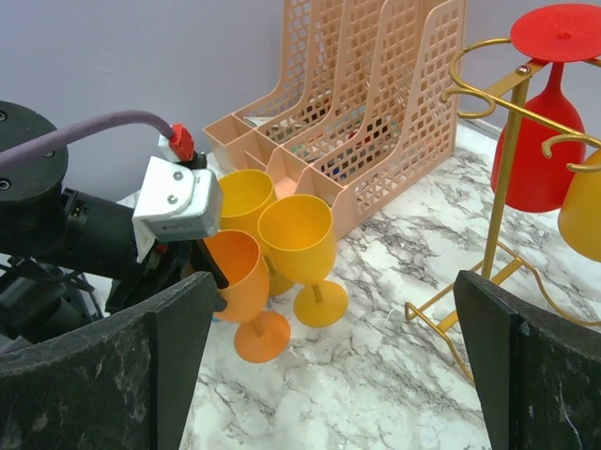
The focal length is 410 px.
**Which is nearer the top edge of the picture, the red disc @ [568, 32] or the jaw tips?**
The red disc @ [568, 32]

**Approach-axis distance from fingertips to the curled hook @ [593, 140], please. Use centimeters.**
9.8 centimeters

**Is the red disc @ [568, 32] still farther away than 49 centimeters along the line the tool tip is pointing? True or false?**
False

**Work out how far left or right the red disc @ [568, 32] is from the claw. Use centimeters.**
Right by 16.4 centimeters

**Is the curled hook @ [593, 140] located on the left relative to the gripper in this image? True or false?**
False

